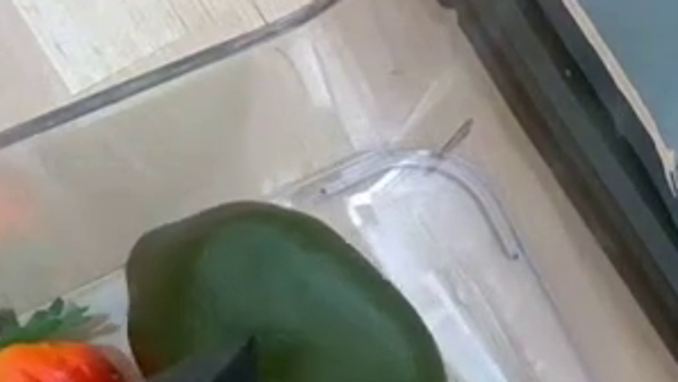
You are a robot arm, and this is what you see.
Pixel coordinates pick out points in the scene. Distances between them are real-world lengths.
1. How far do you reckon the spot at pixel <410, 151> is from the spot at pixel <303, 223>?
6.6 centimeters
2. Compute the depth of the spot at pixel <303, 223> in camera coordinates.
14.3 centimeters
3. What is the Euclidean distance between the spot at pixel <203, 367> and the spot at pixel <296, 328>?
3.5 centimeters
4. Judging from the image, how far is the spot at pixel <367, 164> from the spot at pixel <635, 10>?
9.0 centimeters
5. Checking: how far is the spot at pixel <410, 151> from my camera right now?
20.2 centimeters
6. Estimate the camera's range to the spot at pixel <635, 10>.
21.0 centimeters
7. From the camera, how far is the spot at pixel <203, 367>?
9.3 centimeters
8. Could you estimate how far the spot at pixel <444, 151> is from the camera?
20.2 centimeters
